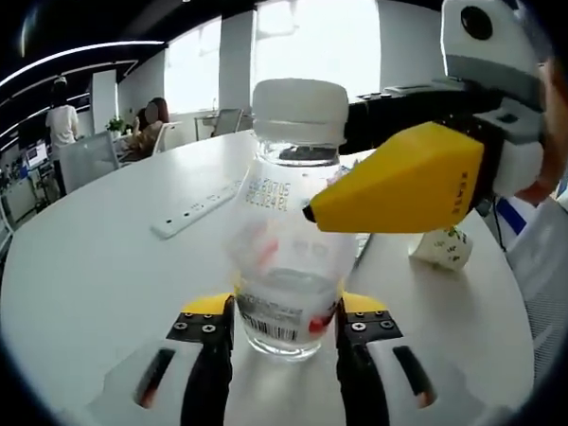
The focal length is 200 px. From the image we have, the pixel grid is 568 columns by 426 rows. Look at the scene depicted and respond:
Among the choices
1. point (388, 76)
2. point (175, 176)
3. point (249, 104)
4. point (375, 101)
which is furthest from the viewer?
point (249, 104)

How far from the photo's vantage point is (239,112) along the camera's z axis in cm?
122.5

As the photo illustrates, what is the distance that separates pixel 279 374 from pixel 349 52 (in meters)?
2.772

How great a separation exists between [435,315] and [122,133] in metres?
3.840

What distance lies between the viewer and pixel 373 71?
1759 millimetres

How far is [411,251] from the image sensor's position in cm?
24.3

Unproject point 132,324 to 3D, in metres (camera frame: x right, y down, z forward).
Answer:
(-0.152, 0.113, 0.133)

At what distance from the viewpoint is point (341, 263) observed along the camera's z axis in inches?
2.67

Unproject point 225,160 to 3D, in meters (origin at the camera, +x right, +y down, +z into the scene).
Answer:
(-0.185, -0.166, 0.598)

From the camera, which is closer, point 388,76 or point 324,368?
point 324,368

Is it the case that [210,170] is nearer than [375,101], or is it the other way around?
[375,101]

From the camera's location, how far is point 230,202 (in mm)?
358

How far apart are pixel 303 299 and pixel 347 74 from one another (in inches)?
104.16

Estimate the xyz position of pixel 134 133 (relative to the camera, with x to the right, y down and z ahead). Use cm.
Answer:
(-144.6, -76.2, 141.6)

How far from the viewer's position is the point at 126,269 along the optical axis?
0.194 m

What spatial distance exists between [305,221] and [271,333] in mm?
66

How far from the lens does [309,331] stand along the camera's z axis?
83mm

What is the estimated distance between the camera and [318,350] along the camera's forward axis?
0.137m

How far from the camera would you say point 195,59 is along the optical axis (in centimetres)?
262.2

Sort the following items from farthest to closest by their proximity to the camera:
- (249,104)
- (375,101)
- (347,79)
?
1. (249,104)
2. (347,79)
3. (375,101)

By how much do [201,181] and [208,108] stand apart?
332.5 cm

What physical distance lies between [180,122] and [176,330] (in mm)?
3750

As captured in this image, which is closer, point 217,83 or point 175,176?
point 175,176
